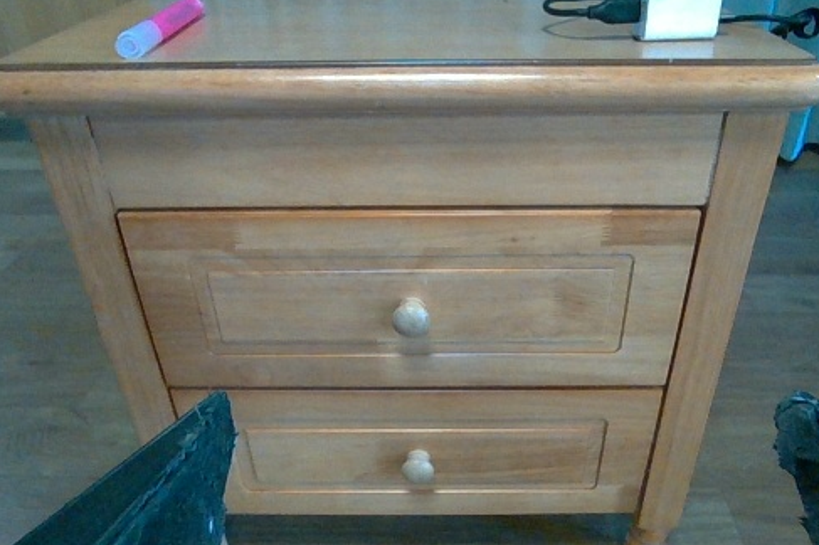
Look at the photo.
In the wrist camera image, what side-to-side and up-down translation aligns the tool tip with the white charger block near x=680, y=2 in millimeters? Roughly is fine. right 137, then up 1
